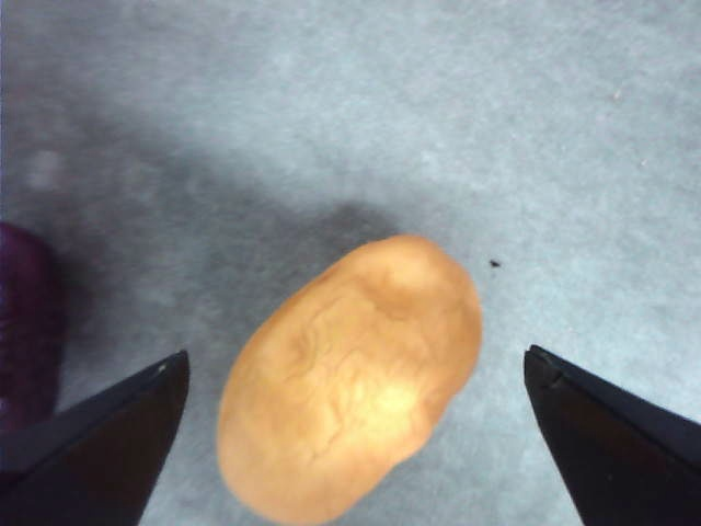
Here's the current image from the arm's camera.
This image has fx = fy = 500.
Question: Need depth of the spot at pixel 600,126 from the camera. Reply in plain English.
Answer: The camera depth at the spot at pixel 600,126 is 179 millimeters.

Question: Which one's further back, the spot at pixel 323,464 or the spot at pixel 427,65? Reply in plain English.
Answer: Depth comparison of the spot at pixel 323,464 and the spot at pixel 427,65: the farther is the spot at pixel 427,65.

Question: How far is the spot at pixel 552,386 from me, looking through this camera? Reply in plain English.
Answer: The distance from the camera to the spot at pixel 552,386 comes out to 116 millimeters.

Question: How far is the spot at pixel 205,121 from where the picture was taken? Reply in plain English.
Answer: In camera coordinates, the spot at pixel 205,121 has a depth of 186 millimeters.

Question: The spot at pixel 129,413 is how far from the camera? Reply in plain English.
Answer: The depth of the spot at pixel 129,413 is 101 millimeters.

